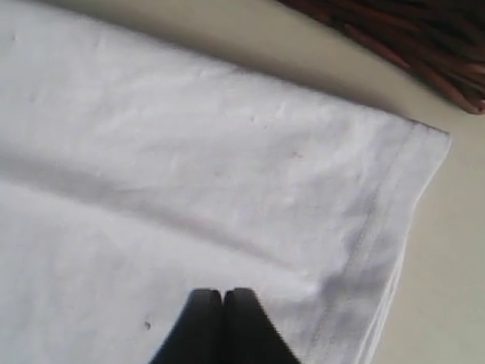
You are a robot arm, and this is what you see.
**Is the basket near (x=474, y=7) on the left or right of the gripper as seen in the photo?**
right

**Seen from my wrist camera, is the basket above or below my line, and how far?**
up by 2 in

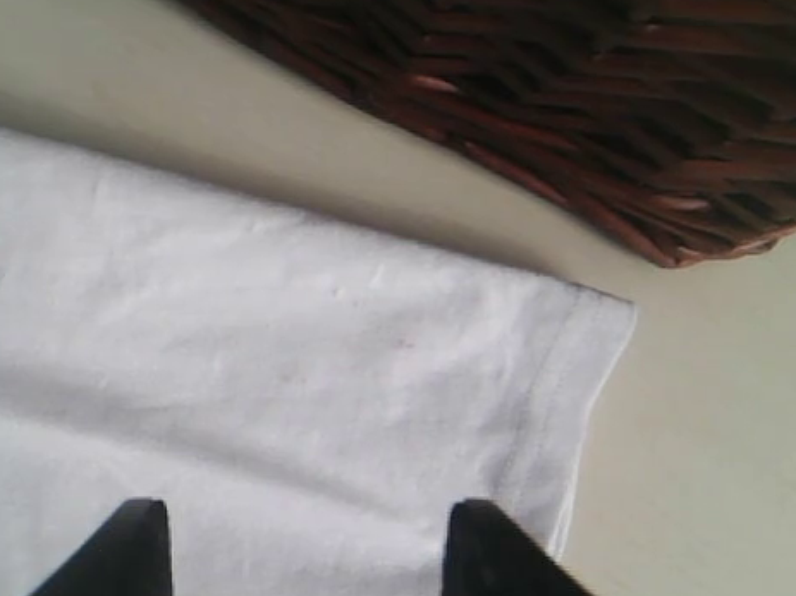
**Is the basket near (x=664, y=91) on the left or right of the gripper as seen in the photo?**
right

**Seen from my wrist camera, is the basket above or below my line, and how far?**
up by 2 in

